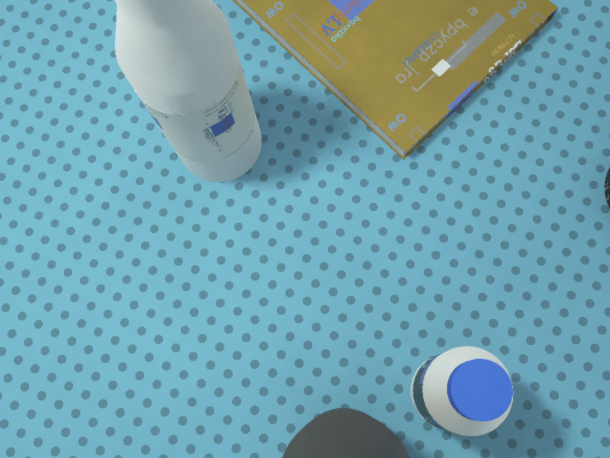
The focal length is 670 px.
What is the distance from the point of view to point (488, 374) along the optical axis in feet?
1.067

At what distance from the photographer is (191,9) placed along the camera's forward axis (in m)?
0.310

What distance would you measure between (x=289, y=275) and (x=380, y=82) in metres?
0.149

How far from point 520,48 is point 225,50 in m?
0.249

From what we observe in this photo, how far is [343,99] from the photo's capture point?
1.574 feet

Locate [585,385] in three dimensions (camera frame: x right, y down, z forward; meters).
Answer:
(0.180, 0.100, 0.425)

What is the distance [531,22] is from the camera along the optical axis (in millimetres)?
472

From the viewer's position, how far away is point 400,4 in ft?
1.576

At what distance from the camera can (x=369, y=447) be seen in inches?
10.37

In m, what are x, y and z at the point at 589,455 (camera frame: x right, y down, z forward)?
(0.179, 0.142, 0.414)

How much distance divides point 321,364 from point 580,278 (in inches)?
7.15

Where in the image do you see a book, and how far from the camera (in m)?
[379, 13], 0.480 m

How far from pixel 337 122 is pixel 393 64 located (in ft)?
0.183

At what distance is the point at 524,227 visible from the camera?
45.2 cm

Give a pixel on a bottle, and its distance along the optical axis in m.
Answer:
[463, 391], 0.324 m

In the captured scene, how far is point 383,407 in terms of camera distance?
42.8cm
